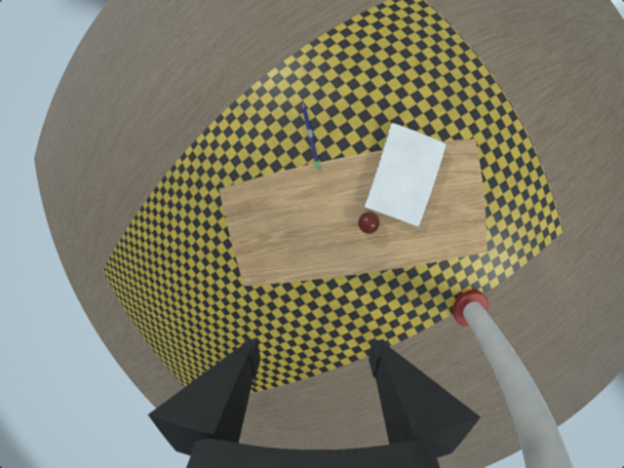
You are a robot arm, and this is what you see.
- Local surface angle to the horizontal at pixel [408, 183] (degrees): 0
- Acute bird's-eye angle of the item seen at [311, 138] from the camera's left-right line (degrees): 77
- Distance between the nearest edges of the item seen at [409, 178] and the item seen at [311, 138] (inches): 4
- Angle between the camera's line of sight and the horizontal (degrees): 72
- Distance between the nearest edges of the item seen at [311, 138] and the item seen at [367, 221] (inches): 5
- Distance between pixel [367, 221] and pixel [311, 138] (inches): 8
